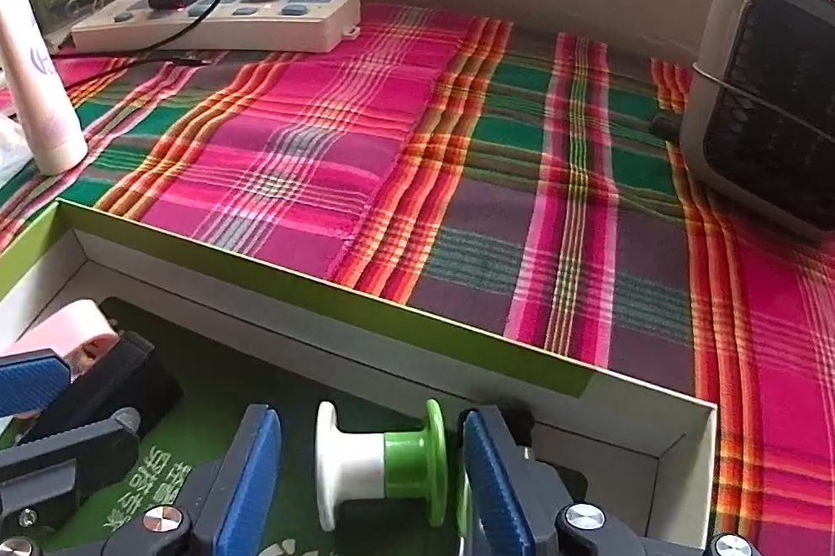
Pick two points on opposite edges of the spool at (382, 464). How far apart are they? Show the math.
Physical size ≈ 3.2 cm
Opposite edges: (315, 466), (446, 464)
Apparent size = √((446 − 315)² + (466 − 464)²) = 131 px
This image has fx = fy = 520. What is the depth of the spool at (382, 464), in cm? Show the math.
Distance = focal length × physical size / apparent size = 520 × 3.2 / 131 = 12.7 cm
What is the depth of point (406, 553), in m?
0.129
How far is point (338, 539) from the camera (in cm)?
13.2
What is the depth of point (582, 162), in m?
0.244
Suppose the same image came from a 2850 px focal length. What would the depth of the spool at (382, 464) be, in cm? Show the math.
Distance = focal length × physical size / apparent size = 2850 × 3.2 / 131 = 69.6 cm
